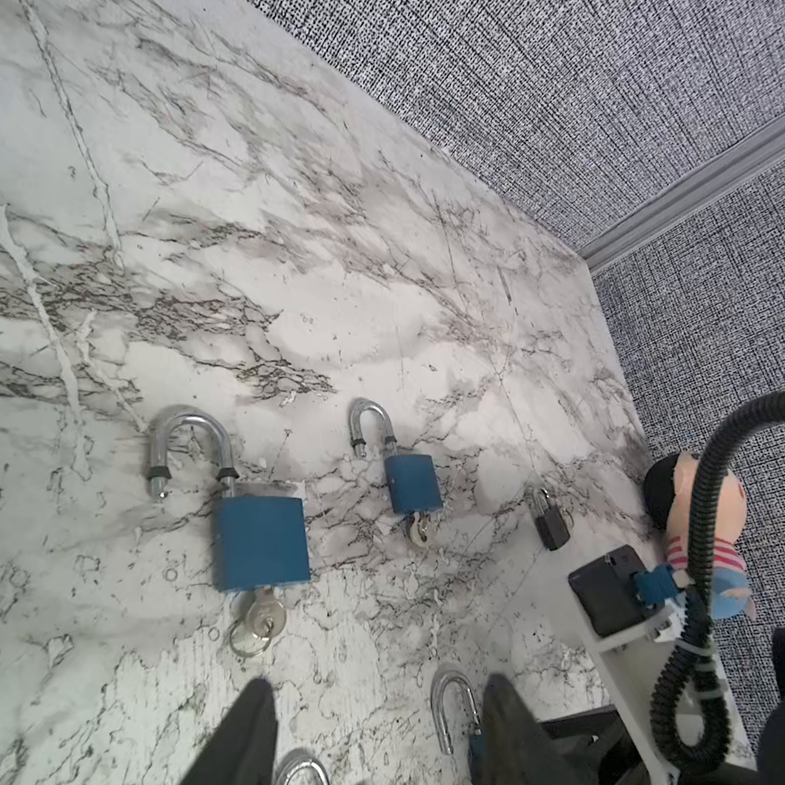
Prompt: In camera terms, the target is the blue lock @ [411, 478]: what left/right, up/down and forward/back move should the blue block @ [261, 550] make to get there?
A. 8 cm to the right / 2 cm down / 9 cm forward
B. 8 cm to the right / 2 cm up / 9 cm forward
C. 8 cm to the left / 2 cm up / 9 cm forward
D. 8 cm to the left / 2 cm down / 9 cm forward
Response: B

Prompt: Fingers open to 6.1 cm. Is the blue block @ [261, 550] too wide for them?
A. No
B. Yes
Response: A

